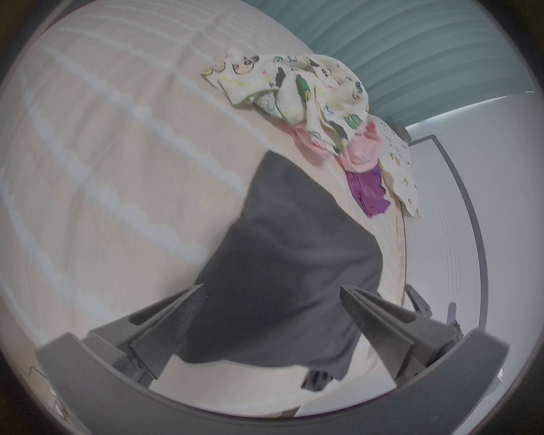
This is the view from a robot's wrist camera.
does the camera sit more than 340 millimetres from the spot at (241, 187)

No

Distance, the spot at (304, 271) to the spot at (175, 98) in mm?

Roughly 237 millimetres

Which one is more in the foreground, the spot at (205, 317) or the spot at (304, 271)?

The spot at (205, 317)

